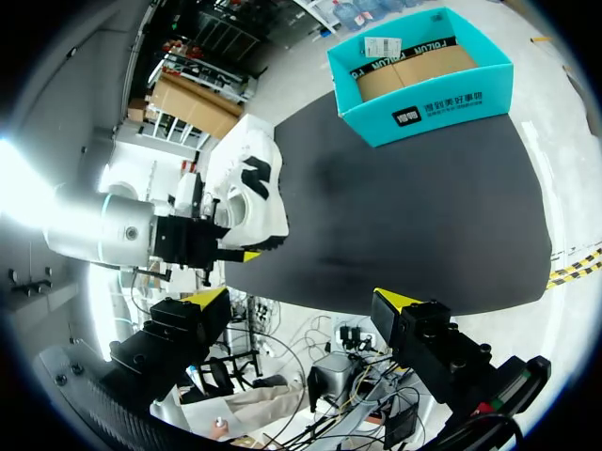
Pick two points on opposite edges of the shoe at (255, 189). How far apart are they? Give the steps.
Physical size ≈ 11.8 cm
Endpoints: (218, 193), (278, 188)
Apparent size = √((278 − 218)² + (193 − 188)²) = 60 px
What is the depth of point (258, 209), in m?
0.342
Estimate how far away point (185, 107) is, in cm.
274.5
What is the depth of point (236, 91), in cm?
303.9
